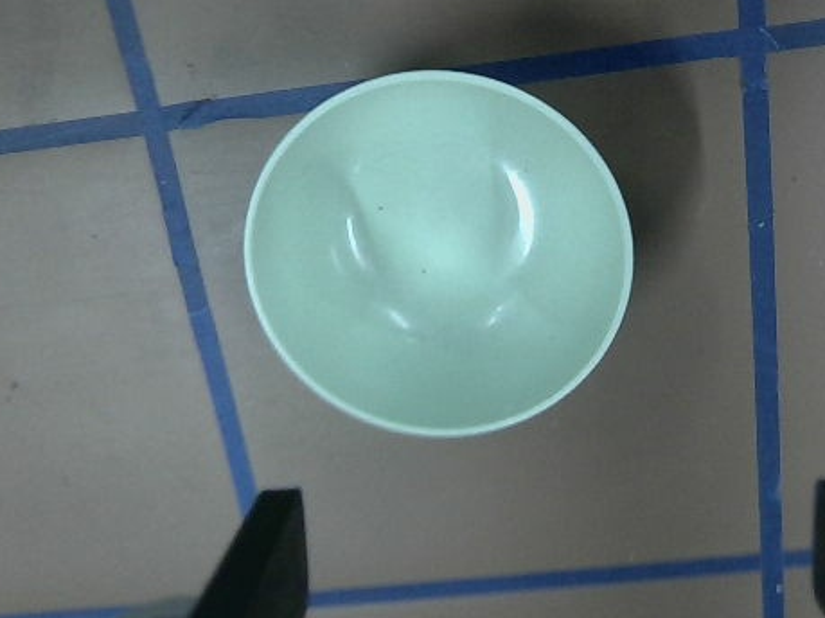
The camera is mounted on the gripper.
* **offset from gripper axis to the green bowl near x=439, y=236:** 3 cm to the left / 2 cm up
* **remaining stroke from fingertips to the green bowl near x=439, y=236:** 18 cm
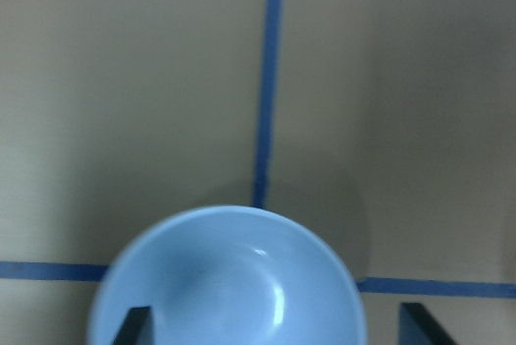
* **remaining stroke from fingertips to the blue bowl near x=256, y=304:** 11 cm
